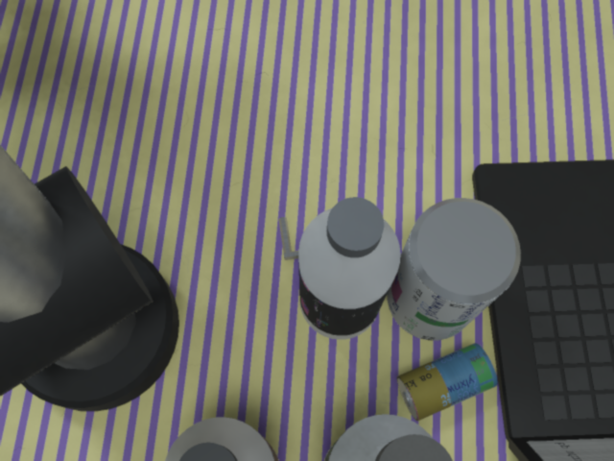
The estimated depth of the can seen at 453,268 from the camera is 39.8 cm.
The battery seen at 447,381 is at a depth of 46.4 cm.
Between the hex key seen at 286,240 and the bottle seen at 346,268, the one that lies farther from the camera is the hex key.
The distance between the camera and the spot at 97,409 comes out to 47.5 cm.
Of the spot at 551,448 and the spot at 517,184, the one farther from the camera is the spot at 517,184.
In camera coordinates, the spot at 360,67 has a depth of 58.5 cm.
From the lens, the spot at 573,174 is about 53.9 cm away.
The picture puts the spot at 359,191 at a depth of 54.6 cm.
